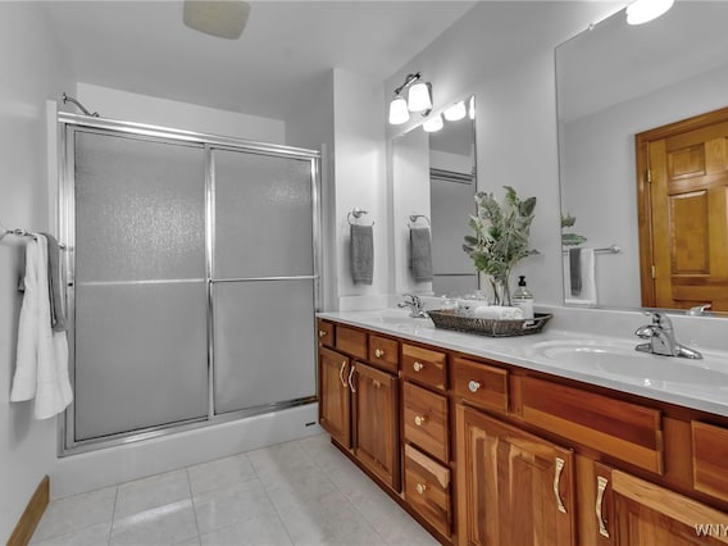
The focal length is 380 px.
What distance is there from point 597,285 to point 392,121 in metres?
1.65

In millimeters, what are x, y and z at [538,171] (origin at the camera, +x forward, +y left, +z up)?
(1725, -801, 467)

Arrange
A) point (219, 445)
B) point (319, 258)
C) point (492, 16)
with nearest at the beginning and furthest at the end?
point (492, 16)
point (219, 445)
point (319, 258)

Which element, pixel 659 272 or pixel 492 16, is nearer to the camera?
pixel 659 272

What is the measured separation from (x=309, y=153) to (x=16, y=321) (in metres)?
1.88

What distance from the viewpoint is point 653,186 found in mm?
1315

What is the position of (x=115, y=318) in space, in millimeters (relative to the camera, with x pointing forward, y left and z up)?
(2072, 1376, -252)

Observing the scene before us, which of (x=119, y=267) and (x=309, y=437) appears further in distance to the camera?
(x=309, y=437)

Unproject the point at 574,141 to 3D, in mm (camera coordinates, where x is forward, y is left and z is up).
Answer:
(1574, -880, 549)

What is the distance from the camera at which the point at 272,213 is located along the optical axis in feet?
8.34

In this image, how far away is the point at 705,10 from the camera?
1.21m

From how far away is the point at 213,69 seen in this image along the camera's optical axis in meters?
2.64

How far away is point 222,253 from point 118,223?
57 centimetres

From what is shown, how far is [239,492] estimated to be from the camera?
193cm

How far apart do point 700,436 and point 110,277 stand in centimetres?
246

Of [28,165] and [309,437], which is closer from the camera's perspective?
[28,165]

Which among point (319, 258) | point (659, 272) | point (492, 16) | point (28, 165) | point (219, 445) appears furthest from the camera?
point (319, 258)

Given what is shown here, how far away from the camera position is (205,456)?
227 centimetres

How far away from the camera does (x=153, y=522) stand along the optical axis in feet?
5.63

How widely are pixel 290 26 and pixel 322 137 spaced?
2.56ft

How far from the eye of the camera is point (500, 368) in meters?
1.19

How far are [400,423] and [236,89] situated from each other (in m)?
2.70

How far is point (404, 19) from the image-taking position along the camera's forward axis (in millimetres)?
2168
